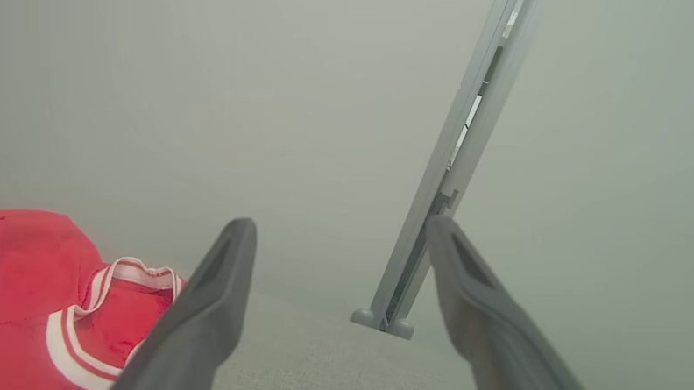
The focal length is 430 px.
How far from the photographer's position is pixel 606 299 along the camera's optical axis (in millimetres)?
729

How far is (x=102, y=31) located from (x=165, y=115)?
157 mm

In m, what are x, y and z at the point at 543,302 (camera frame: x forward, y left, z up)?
(0.739, -0.342, -0.188)

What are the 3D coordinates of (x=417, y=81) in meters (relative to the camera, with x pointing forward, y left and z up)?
(0.658, -0.108, 0.173)

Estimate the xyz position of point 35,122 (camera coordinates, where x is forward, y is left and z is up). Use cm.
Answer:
(70.8, 52.0, 12.2)

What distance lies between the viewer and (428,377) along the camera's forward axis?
417 millimetres

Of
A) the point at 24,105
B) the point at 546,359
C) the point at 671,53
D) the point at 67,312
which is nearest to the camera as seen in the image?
the point at 546,359

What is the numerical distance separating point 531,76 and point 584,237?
0.918ft

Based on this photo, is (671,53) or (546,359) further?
(671,53)

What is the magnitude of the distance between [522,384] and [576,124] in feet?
2.291

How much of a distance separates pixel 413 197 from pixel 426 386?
353mm

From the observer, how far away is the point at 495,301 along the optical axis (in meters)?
0.076

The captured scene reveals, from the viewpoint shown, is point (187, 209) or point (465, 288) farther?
point (187, 209)

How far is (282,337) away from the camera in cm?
40.3

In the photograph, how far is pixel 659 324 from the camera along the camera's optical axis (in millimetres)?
732

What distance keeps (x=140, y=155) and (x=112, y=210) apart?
11.7cm

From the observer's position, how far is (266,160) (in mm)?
702

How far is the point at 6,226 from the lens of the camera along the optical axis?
0.325 meters

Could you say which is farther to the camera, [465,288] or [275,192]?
[275,192]

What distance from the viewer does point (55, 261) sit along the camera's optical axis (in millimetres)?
344

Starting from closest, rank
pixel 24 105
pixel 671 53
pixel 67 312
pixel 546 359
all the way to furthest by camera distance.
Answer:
pixel 546 359, pixel 67 312, pixel 671 53, pixel 24 105

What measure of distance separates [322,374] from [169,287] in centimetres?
15.1

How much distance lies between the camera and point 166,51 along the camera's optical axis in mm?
666
